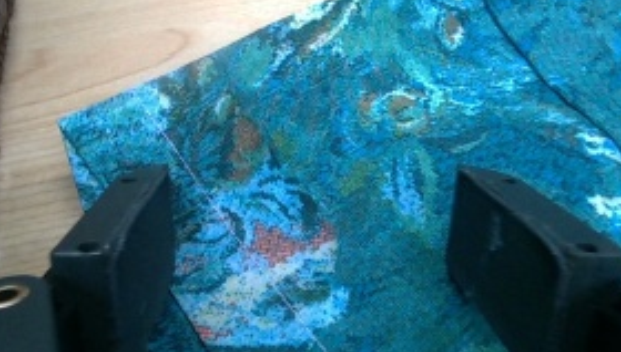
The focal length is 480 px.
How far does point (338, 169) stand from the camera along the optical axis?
4.57 inches

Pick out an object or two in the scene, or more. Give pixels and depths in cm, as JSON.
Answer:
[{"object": "shirt", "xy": [413, 129], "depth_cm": 12.1}]

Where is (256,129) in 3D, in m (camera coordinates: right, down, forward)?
(-0.012, -0.010, 0.103)

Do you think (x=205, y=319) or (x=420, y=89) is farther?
(x=420, y=89)

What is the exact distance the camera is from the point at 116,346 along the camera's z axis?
0.212 feet

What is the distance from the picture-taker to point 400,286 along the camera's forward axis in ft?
0.327

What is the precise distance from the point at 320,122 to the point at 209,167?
0.030 metres

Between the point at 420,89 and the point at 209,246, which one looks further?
the point at 420,89

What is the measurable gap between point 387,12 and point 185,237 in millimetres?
80

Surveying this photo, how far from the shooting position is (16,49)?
5.20 inches

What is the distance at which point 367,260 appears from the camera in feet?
0.351

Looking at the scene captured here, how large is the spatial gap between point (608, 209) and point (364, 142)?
52 mm

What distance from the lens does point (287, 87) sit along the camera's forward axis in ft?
0.352

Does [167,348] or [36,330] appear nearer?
[36,330]

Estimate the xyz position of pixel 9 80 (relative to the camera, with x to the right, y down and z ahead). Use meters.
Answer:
(-0.084, -0.027, 0.126)

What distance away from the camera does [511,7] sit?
13.5cm

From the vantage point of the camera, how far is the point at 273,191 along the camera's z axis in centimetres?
11.3

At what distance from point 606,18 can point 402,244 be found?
88 mm
